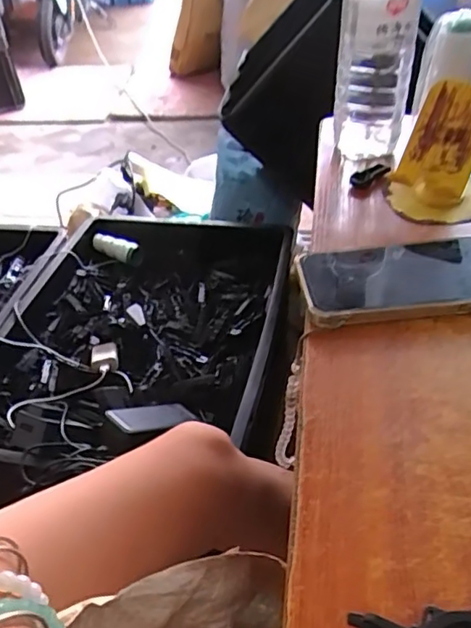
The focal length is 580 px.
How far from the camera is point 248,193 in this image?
1.174 m

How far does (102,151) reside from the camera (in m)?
2.255

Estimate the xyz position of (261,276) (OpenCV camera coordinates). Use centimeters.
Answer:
(4.6, -6.9, 108.4)

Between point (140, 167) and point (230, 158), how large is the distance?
0.375m

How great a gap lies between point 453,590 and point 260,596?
12.8cm

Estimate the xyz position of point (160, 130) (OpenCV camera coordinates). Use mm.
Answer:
(-310, -747, 2388)

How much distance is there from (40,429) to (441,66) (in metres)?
0.592

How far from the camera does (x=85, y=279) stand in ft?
3.406

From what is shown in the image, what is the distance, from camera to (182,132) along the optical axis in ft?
7.910

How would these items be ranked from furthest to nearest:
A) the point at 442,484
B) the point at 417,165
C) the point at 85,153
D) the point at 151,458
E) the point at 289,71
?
the point at 85,153 > the point at 289,71 > the point at 417,165 > the point at 151,458 > the point at 442,484

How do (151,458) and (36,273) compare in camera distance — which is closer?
(151,458)

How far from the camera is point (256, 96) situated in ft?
3.192

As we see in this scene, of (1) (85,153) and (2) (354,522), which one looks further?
(1) (85,153)

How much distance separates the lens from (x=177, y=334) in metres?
0.938

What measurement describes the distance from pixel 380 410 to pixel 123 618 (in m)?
0.186

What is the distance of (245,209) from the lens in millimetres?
1166

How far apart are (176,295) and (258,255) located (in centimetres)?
17.5

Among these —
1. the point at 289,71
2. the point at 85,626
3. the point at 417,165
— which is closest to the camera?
the point at 85,626

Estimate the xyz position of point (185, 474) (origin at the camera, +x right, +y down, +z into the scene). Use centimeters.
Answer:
(-3.9, 12.6, 44.5)

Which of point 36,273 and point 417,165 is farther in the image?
point 36,273

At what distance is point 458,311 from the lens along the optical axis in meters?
0.408

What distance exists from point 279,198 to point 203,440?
2.594 ft

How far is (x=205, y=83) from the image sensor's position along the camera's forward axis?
270.8 centimetres
